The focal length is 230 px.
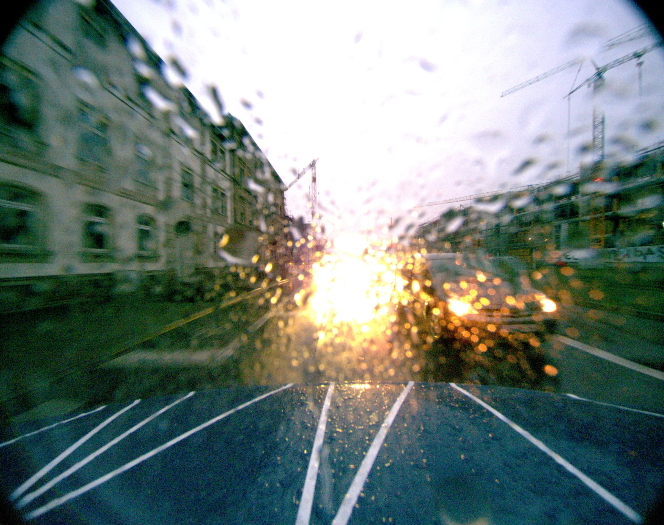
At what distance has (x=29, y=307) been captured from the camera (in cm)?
736

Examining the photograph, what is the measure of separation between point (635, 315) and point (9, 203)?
56.9 feet

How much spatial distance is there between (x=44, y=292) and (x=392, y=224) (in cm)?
4450

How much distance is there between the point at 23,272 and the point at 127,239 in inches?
152

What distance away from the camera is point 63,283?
8.30 meters

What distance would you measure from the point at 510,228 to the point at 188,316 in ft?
253

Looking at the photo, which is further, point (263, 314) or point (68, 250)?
point (68, 250)

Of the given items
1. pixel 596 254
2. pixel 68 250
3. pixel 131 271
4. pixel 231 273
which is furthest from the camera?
pixel 596 254

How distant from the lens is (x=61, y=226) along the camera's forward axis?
8310mm

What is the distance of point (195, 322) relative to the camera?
6608mm

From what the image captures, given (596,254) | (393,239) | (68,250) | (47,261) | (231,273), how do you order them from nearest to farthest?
(47,261), (68,250), (231,273), (596,254), (393,239)

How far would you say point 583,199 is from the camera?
4357 cm

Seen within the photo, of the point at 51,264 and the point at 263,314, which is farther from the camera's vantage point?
the point at 51,264

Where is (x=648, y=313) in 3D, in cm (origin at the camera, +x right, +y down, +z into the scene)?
(766, 116, 566)

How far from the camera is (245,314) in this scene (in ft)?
24.8

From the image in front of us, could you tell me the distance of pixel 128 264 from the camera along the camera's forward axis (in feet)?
35.8

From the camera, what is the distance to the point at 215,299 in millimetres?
9045

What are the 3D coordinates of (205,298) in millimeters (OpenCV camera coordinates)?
(-4891, 1271, 8937)

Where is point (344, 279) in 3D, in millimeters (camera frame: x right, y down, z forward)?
(691, 916, 14891)

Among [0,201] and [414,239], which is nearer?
[0,201]

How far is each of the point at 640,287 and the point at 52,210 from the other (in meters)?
25.0

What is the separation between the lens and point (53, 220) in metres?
8.06

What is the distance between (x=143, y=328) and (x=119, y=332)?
44 centimetres
